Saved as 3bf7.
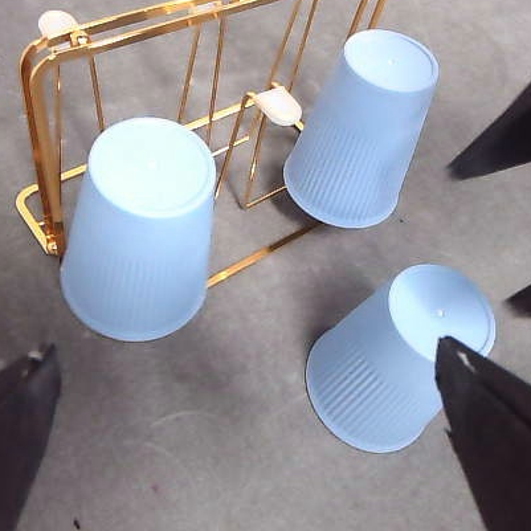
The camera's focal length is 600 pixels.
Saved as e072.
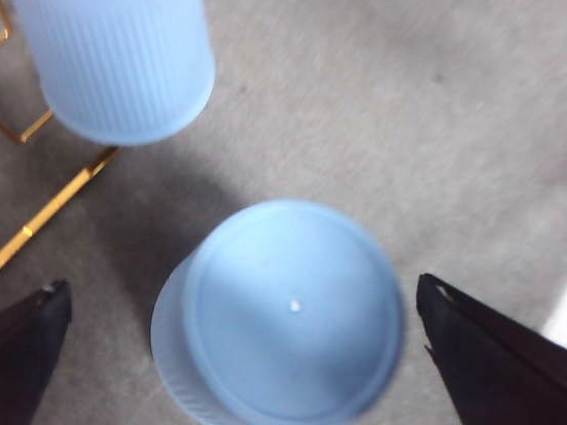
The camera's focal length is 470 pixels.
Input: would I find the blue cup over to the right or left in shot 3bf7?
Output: left
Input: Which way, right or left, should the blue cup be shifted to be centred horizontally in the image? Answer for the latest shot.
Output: right
